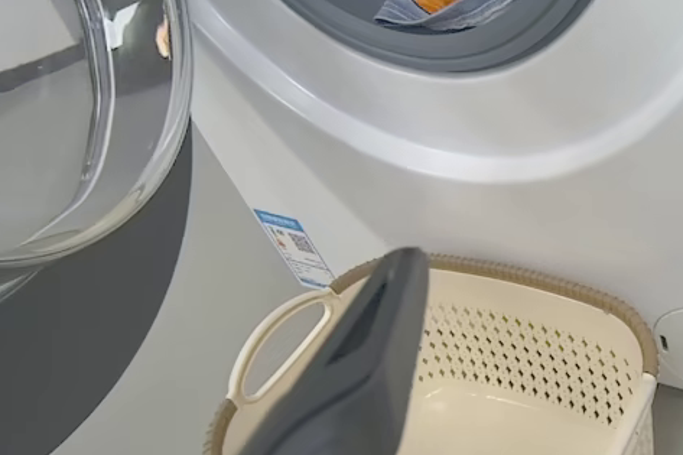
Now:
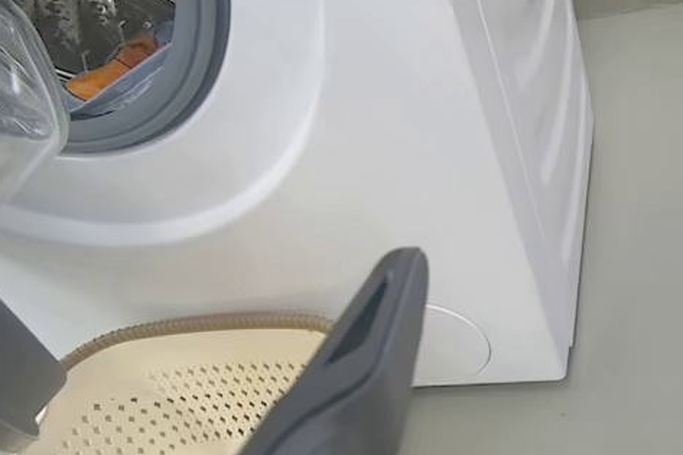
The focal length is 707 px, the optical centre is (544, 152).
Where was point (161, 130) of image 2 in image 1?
[513, 57]
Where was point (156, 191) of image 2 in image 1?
[483, 117]
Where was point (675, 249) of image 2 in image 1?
out of view
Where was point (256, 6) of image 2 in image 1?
out of view
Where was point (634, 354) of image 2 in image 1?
out of view
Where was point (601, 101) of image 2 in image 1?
out of view
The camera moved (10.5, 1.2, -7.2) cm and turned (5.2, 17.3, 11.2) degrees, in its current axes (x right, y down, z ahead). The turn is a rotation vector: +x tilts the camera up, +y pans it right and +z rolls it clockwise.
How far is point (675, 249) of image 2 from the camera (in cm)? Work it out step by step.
In image 1: out of view, so can't triangulate
Depth by eye ≈ 66.7 cm
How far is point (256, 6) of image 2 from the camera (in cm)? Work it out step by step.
In image 1: out of view, so can't triangulate
Depth by eye ≈ 41.6 cm
